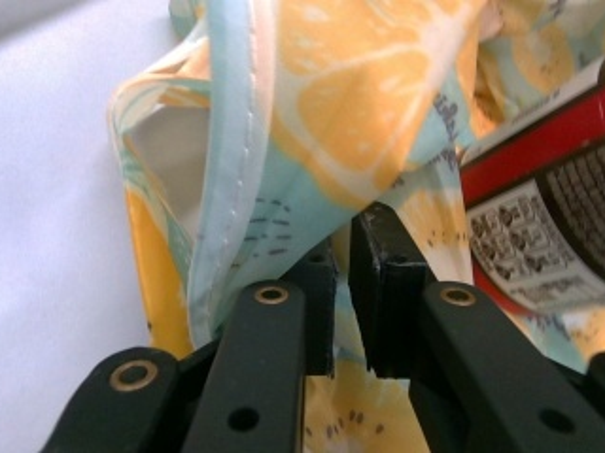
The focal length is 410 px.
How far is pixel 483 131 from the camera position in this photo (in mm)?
153

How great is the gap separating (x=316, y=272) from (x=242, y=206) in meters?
0.02

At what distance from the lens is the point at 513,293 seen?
0.404 feet

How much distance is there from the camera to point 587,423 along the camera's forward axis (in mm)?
47

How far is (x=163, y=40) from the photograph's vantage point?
117 mm

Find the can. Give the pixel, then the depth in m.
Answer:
(596, 189), 0.092 m

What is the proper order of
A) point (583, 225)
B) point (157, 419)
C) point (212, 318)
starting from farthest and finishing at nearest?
point (583, 225)
point (212, 318)
point (157, 419)

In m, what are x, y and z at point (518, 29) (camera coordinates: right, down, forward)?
(0.085, -0.077, 0.160)

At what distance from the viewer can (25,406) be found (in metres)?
0.08

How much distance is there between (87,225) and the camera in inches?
3.69

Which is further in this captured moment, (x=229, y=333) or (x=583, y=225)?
(x=583, y=225)

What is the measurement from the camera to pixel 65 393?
83 millimetres

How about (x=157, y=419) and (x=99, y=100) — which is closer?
(x=157, y=419)

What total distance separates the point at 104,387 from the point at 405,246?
0.06 meters

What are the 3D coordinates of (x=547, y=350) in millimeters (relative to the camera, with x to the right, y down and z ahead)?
(76, 38, 127)

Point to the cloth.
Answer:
(350,85)

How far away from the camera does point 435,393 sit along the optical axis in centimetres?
6.9

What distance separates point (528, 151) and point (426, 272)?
2.24 inches

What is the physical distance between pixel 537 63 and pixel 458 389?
0.508 feet
